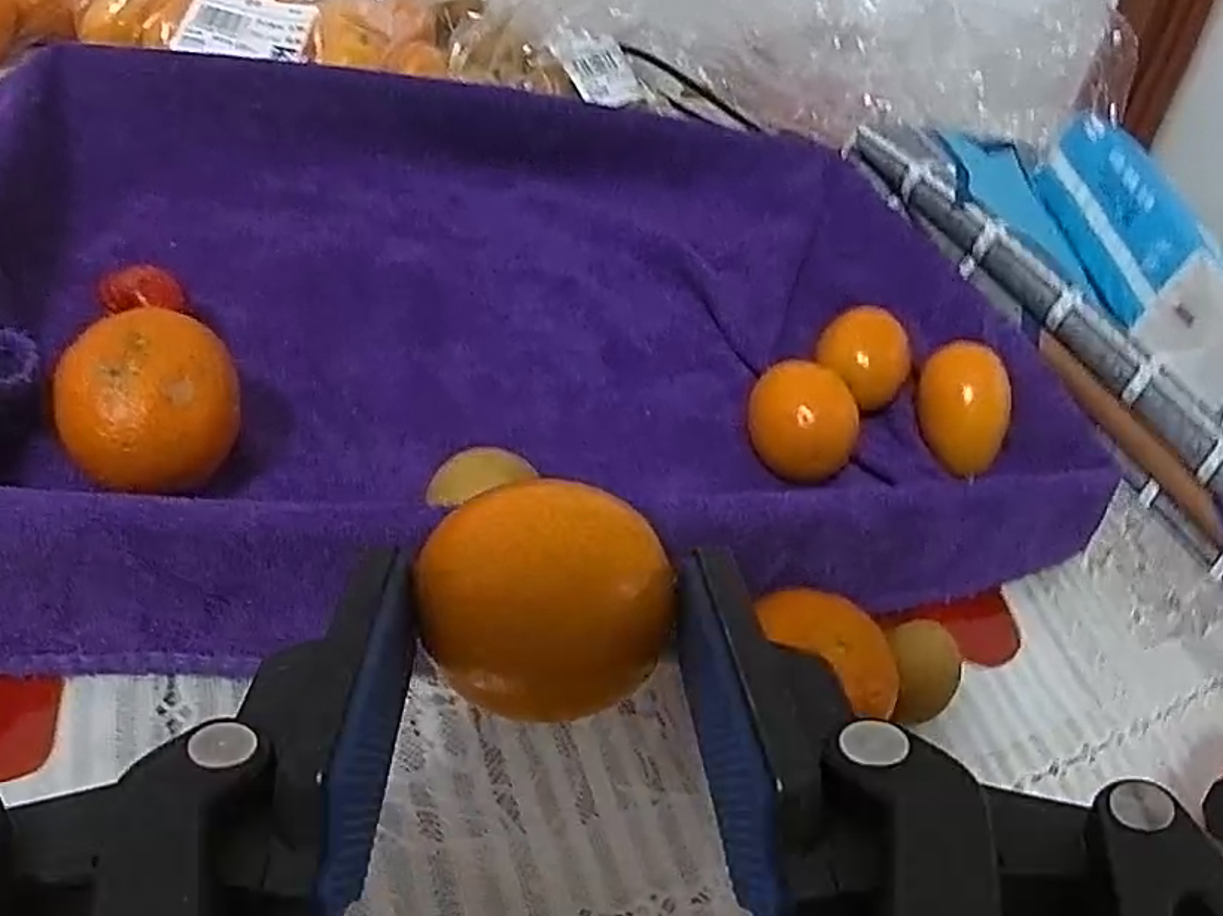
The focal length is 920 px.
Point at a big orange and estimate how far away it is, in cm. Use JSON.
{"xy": [545, 584], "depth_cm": 10.8}
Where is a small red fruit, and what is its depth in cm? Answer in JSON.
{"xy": [124, 282], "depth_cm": 20.9}
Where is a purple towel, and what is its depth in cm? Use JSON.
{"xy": [422, 268], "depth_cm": 28.1}
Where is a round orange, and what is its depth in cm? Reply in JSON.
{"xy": [149, 410], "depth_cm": 17.0}
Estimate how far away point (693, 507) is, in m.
0.18
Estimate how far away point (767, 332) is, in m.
0.30
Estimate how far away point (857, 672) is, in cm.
16.8
